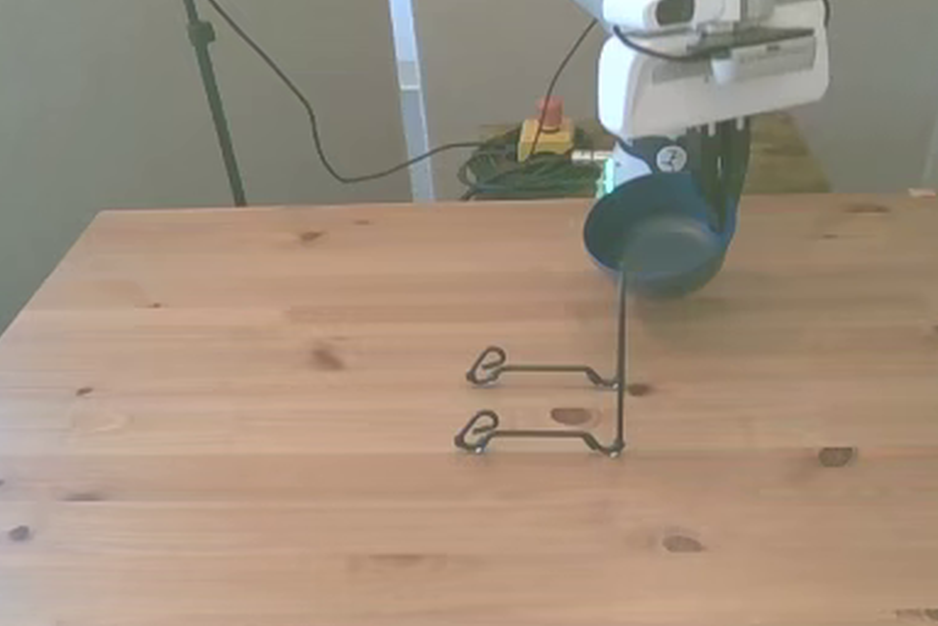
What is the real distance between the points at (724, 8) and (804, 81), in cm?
11.9
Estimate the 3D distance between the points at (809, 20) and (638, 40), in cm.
15.5
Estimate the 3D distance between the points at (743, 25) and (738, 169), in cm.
12.0
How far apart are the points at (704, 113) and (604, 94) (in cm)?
8.0
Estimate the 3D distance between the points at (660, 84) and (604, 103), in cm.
4.5
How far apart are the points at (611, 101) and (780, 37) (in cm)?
14.7
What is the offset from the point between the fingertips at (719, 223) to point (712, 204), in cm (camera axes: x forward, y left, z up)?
-1.6, 0.9, 1.5
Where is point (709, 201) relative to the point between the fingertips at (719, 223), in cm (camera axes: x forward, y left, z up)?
-1.4, 1.1, 1.7
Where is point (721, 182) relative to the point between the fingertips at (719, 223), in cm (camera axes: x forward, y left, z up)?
-2.7, 0.4, 3.2
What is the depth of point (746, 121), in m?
0.766
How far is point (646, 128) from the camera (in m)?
0.722
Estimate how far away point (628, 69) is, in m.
0.695
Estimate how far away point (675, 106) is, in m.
0.726
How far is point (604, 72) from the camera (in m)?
0.724
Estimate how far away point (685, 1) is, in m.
0.683
